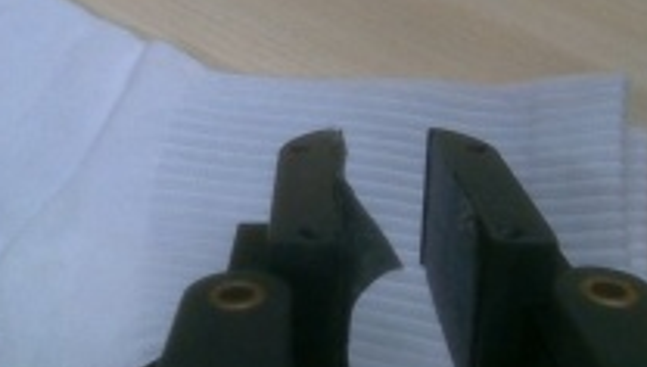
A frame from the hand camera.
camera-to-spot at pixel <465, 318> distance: 7.7 centimetres.
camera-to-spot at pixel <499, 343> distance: 7.3 centimetres.
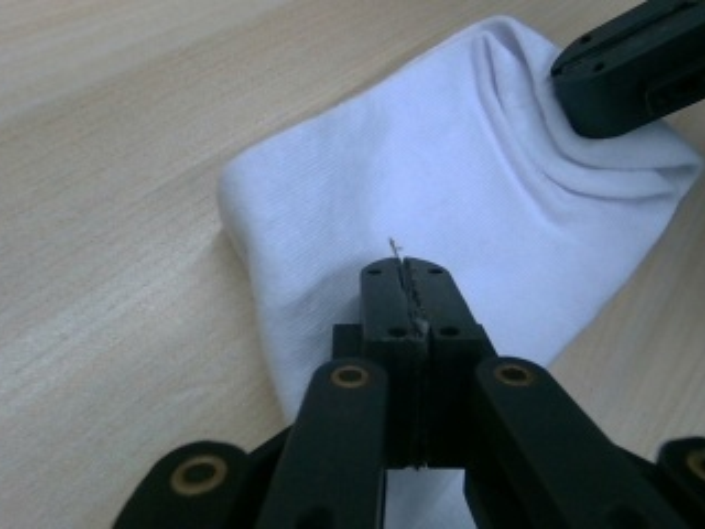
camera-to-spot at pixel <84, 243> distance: 10.9 centimetres.
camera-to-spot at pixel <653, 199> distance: 15.9 centimetres.
